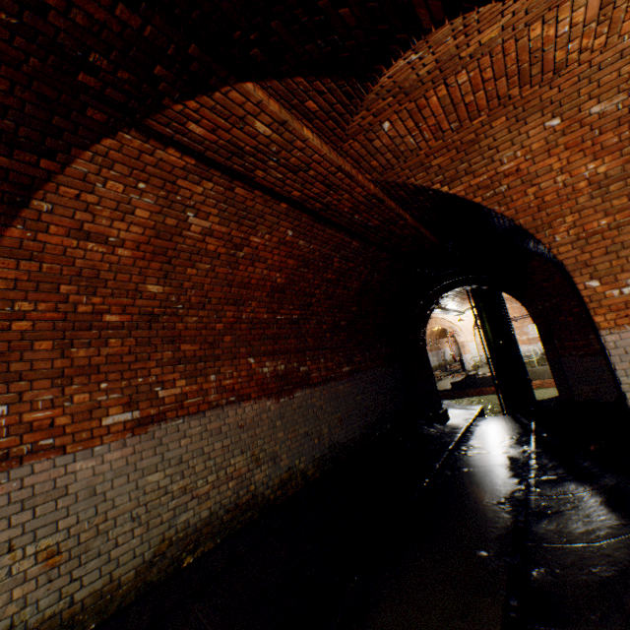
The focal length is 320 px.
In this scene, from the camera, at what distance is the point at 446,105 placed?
3125mm

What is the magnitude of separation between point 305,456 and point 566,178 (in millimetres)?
5655

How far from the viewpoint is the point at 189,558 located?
3699 mm

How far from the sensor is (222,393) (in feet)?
15.2

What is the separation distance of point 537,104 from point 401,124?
4.81ft

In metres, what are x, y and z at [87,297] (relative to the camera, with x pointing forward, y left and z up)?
(3.25, 2.35, 0.18)

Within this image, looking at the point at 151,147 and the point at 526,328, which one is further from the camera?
the point at 526,328

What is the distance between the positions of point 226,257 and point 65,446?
2.72 meters

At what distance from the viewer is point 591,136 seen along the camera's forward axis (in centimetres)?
353

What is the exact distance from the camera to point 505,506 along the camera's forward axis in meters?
4.85

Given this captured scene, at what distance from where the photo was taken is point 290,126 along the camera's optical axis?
283cm

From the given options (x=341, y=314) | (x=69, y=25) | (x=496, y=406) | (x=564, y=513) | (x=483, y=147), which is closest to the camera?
(x=69, y=25)

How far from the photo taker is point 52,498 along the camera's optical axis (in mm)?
2895

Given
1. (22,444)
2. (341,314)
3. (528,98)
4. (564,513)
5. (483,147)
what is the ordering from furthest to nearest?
(341,314)
(564,513)
(483,147)
(528,98)
(22,444)

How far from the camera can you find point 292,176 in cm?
355

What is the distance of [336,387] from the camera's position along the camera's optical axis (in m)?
7.04

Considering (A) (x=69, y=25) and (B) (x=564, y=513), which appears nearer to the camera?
(A) (x=69, y=25)

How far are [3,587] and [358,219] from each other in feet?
17.8

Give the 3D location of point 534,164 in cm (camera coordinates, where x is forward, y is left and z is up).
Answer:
(385, -268, 183)

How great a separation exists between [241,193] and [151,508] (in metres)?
3.73

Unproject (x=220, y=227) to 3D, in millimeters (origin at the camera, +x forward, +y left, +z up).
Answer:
(3979, 1187, 1100)

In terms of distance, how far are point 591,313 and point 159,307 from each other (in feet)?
18.4

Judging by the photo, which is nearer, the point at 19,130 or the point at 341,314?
the point at 19,130
